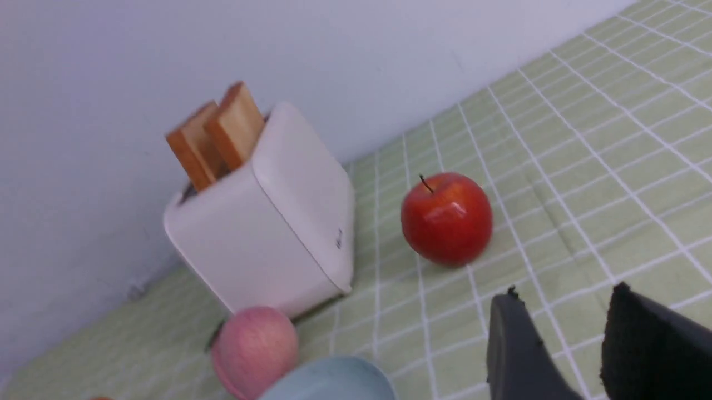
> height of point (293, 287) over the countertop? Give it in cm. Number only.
5.0
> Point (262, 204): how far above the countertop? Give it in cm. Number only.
13.5
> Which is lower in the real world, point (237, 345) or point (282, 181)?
point (237, 345)
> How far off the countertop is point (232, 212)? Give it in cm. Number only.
14.4
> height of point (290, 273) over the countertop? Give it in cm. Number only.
6.4
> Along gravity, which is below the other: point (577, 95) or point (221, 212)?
point (577, 95)
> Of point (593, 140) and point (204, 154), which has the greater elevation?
point (204, 154)
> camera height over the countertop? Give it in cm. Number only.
26.5
